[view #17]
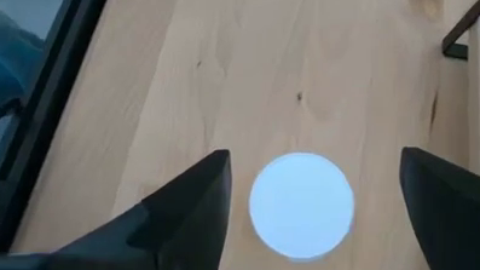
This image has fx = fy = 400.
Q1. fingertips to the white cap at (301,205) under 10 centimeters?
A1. Yes

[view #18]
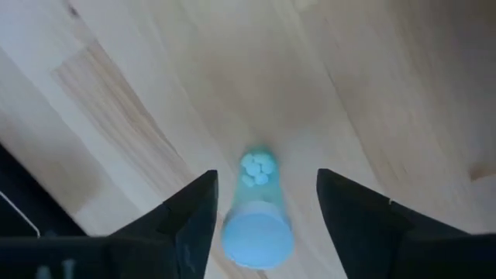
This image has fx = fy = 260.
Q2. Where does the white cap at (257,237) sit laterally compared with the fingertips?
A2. 0.7 centimeters left

